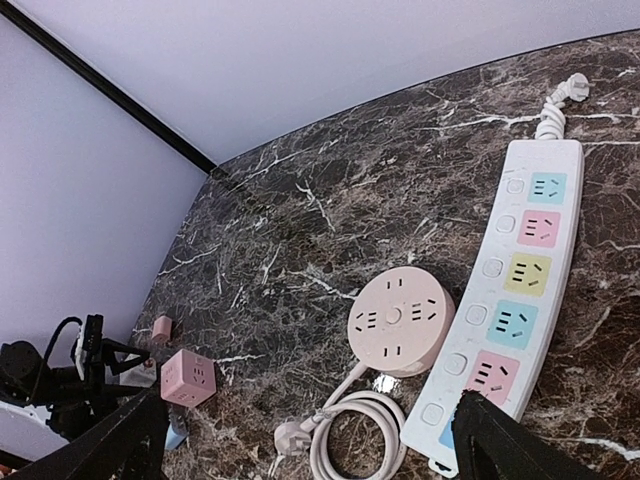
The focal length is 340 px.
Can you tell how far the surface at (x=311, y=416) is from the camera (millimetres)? 302
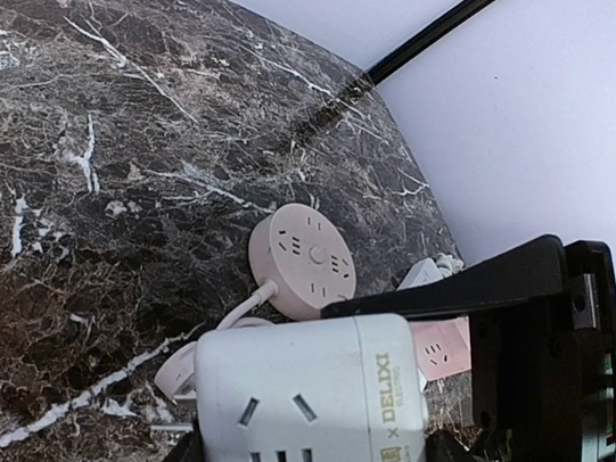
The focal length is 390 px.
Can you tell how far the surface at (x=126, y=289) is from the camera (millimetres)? 224
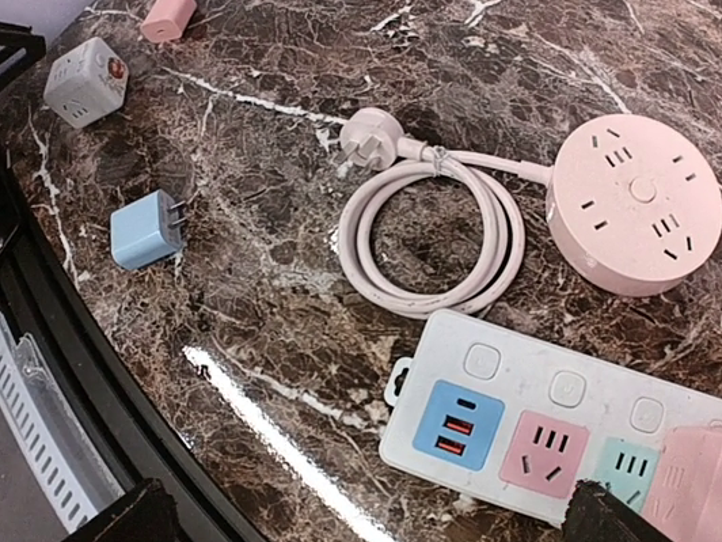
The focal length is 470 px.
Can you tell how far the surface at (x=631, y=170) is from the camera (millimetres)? 216
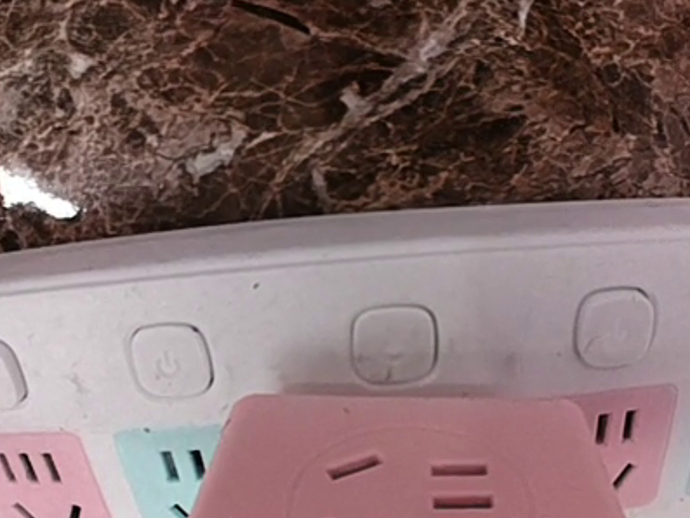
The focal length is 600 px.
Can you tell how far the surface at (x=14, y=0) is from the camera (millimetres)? 113
